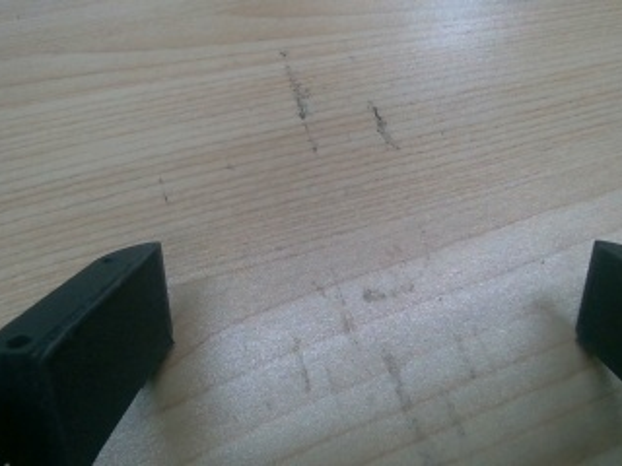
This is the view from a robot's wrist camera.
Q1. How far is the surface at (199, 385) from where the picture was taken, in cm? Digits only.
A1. 9.3

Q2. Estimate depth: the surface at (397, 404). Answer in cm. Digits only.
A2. 8.9

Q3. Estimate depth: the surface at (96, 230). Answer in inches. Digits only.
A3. 4.4

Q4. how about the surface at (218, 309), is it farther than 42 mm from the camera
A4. yes

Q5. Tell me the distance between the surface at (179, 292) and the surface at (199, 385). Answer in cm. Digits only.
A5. 2.3

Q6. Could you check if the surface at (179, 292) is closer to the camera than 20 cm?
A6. yes

